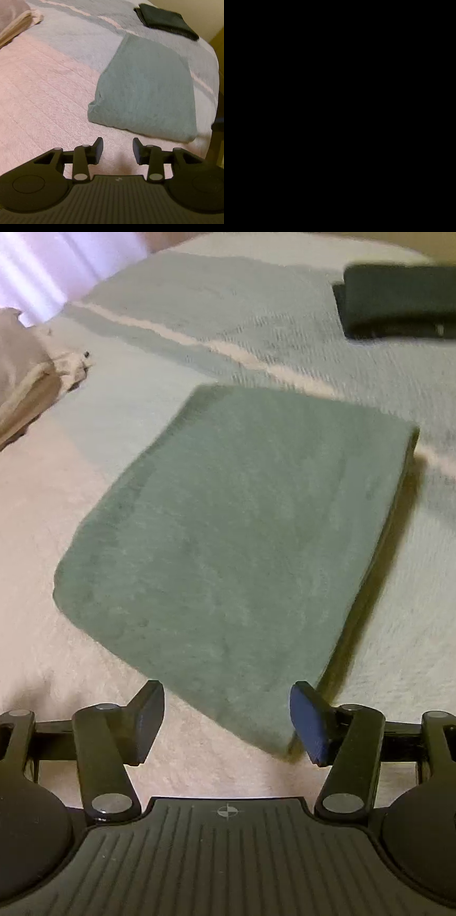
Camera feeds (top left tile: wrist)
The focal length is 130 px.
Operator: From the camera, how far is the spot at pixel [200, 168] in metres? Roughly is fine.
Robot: Roughly 0.06 metres.
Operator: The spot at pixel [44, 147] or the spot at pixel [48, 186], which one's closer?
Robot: It looks like the spot at pixel [48, 186] is nearer.
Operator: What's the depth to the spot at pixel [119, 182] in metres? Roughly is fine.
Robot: Close to 0.06 metres.
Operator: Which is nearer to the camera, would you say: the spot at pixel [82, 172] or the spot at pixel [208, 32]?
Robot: I'd say the spot at pixel [82, 172].
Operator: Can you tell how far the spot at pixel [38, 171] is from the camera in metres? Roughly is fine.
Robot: Depth: 0.06 metres.
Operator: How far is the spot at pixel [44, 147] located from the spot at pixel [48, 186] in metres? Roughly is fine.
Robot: 0.19 metres
